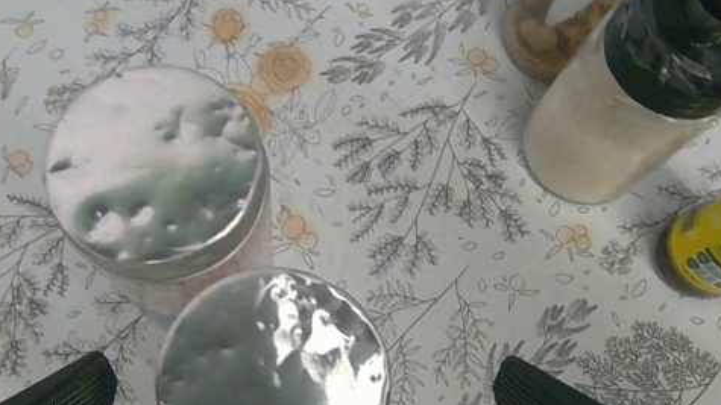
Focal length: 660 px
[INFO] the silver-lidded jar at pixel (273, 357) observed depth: 156 mm
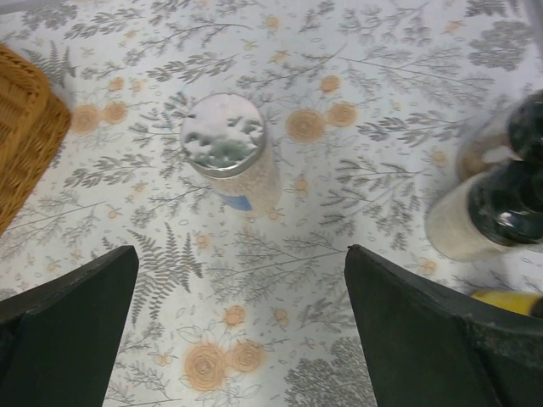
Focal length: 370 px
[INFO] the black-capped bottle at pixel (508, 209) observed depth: 235 mm
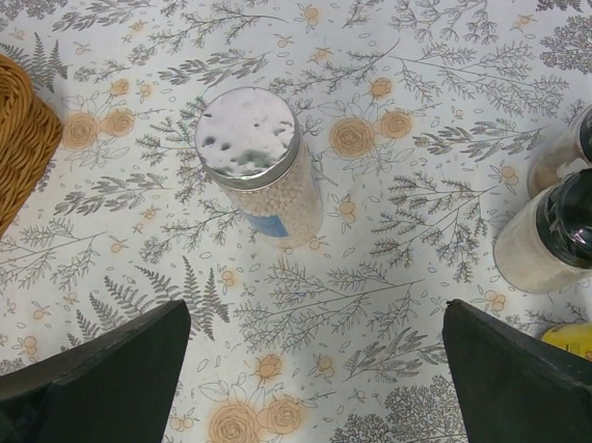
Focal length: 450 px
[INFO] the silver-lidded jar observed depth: 241 mm
